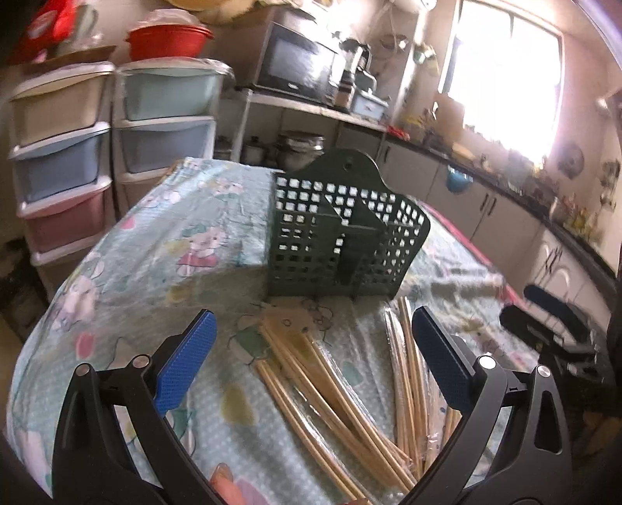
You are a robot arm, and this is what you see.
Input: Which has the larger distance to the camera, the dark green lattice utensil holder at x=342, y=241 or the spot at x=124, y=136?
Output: spot at x=124, y=136
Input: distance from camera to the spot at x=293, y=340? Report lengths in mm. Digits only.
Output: 214
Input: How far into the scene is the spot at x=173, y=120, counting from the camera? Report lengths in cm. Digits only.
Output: 51.6
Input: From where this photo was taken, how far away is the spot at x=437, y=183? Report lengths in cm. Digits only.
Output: 136.3
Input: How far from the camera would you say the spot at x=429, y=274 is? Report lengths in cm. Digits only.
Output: 36.8
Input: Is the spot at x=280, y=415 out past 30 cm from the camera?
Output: no
